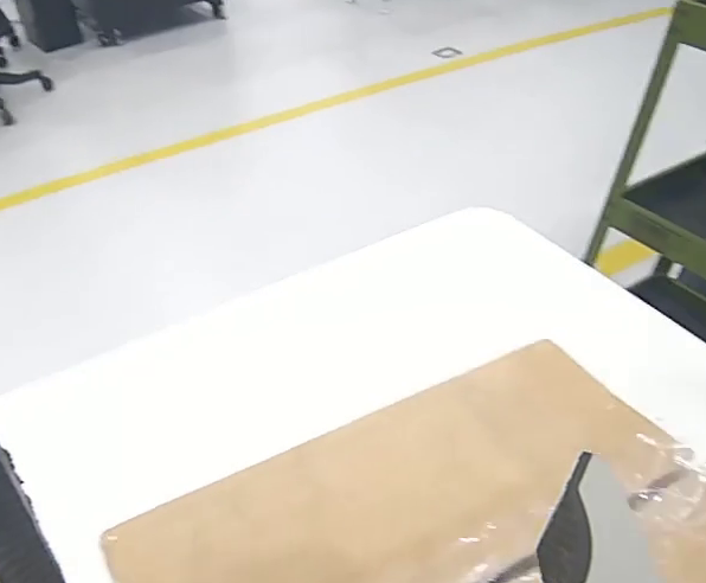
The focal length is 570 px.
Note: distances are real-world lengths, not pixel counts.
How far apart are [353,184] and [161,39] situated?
1847mm

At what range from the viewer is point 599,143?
2.44 meters

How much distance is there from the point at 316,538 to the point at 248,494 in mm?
47

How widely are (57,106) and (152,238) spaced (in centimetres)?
125.5

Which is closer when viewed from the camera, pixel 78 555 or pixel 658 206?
pixel 78 555

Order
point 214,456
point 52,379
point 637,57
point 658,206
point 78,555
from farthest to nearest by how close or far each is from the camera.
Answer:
point 637,57 → point 658,206 → point 52,379 → point 214,456 → point 78,555

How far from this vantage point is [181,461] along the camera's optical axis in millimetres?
497

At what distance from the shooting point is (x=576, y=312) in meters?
0.67

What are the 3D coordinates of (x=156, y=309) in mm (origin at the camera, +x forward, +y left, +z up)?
(1592, 554, -44)

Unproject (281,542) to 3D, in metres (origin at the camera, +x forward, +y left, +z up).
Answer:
(0.269, 0.035, -0.126)

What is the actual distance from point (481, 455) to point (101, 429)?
15.12 inches

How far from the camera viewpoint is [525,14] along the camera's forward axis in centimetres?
366.3

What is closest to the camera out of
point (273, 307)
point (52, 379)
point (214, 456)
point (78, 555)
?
point (78, 555)

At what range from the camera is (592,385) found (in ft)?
1.18

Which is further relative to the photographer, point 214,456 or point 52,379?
point 52,379

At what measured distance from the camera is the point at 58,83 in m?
2.87

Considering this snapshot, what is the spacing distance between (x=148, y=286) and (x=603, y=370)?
1378 millimetres

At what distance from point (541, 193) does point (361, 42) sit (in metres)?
1.60

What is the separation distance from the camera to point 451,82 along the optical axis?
2874mm

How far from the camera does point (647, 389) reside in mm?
582

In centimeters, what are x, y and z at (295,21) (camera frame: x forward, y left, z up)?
(353.8, 33.5, 149.0)

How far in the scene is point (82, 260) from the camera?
5.789 ft

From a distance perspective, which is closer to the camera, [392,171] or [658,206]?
[658,206]
